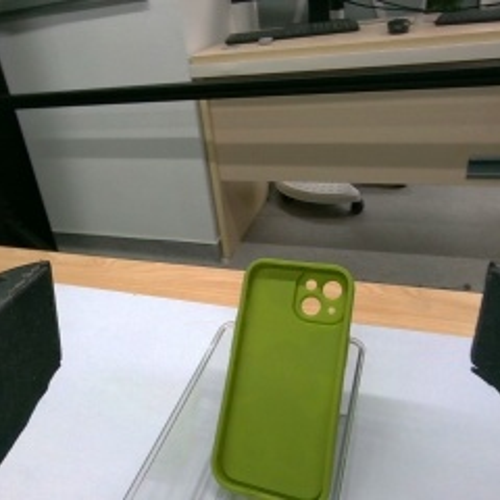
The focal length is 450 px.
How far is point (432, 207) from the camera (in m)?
1.920
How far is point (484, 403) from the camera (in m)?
0.324
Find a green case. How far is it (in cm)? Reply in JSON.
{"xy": [282, 401], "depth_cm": 29.5}
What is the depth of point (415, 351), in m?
0.377
